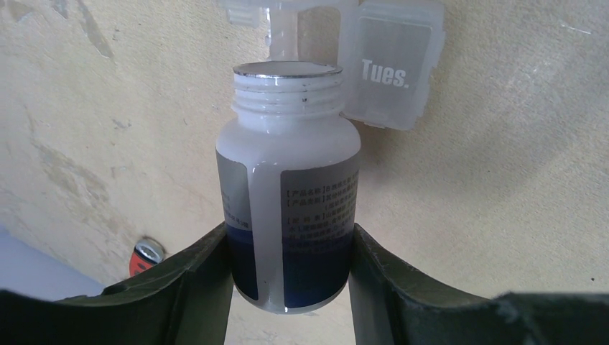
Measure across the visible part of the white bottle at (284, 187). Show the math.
Physical size ≈ 4.6 cm
Edge pixels: (220, 187), (356, 187)
Size in pixels = 356 − 220 = 136 px
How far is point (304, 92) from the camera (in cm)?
8.8
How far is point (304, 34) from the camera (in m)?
0.126
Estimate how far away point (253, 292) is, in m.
0.114
